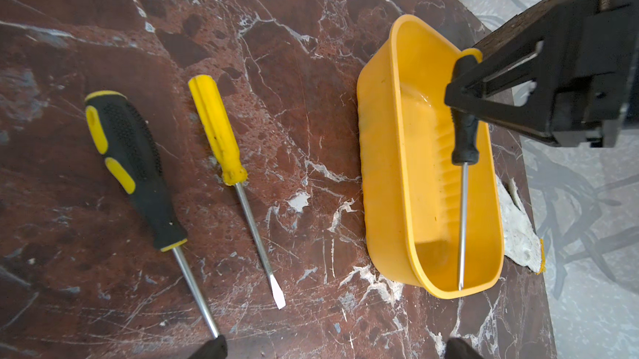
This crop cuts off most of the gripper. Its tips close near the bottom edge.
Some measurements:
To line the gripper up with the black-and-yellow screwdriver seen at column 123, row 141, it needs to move 11 cm to the left.
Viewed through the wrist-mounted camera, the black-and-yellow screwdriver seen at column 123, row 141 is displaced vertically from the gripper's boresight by 6 cm up.
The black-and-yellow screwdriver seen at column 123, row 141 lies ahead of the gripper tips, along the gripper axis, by 7 cm.
